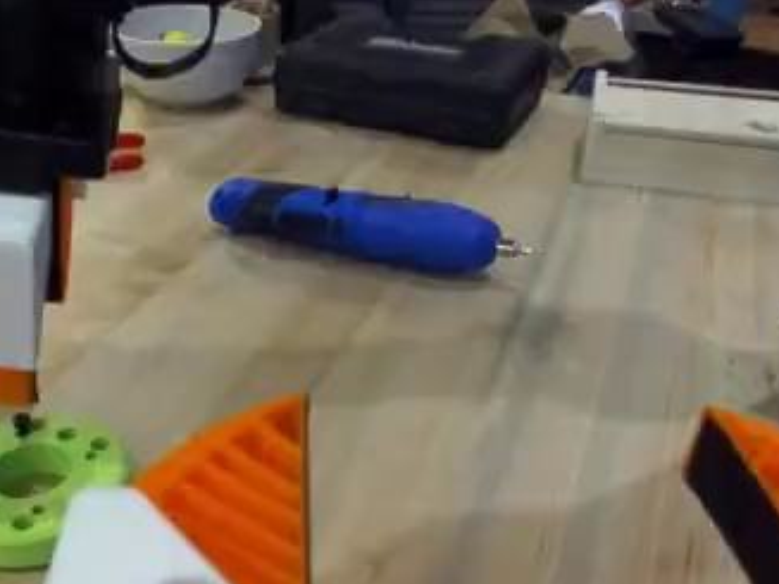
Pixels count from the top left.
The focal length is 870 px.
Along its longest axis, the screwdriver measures 22.9 cm.
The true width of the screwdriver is 4.6 cm.
